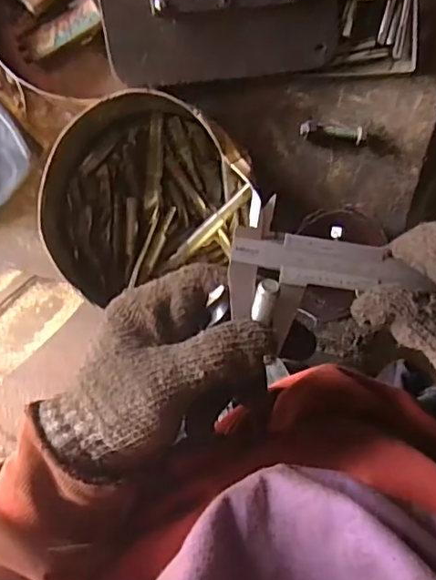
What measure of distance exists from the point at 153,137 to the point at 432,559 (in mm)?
396

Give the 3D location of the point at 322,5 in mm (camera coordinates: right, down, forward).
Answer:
(93, -254, 475)

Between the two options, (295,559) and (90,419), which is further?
(90,419)

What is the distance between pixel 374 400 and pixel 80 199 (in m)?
0.32

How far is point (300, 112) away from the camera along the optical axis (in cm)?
51.5

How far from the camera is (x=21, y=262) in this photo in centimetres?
53.5

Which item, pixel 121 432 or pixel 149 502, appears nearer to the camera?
pixel 121 432

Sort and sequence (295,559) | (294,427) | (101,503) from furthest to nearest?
(294,427), (101,503), (295,559)

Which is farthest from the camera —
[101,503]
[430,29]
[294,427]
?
[430,29]

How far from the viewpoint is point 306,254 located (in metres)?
0.29

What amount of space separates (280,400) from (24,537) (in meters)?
0.18

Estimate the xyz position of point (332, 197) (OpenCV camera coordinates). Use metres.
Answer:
(0.112, -0.091, 0.521)

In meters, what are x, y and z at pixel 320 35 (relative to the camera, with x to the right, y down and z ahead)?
(0.093, -0.230, 0.482)

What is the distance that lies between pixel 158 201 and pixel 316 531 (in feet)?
1.10

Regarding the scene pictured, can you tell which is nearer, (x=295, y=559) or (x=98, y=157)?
(x=295, y=559)

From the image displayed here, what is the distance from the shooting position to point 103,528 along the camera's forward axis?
0.31 meters

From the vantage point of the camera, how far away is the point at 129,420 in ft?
0.90

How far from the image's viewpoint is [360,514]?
22.9cm

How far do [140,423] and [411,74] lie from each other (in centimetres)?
41.7

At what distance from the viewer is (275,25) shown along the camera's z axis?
0.47 meters

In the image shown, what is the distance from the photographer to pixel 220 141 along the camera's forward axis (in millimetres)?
448

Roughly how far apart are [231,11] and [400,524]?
41.5cm

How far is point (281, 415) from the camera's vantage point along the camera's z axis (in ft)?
1.18
